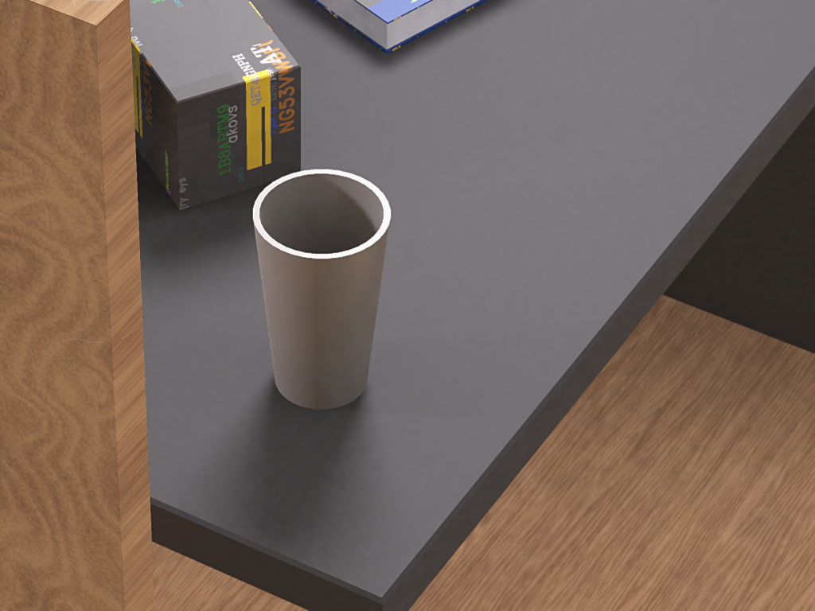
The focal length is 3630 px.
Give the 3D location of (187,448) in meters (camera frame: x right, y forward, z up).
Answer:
(-0.106, 1.755, -0.069)

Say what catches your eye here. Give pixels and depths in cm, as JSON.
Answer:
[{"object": "cup", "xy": [321, 282], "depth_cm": 171.0}]

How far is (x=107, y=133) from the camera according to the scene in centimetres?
124.8

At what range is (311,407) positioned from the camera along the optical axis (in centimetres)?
177.7

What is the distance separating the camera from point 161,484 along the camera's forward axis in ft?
5.70

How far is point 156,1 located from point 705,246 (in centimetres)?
121.0

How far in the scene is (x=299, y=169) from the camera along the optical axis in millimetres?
1909

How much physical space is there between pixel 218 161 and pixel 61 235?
59.2 centimetres

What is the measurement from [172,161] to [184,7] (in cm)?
8.5

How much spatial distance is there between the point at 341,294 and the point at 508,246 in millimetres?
174

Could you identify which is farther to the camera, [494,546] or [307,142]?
[494,546]

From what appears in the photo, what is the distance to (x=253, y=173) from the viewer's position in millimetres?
1894

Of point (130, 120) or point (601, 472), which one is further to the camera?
point (601, 472)

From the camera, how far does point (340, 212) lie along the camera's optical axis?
5.763 ft

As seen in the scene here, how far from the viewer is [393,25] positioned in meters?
1.98

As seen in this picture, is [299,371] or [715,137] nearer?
[299,371]

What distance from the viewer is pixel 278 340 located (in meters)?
1.75

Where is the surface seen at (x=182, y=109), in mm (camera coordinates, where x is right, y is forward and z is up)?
(-114, 1843, 100)
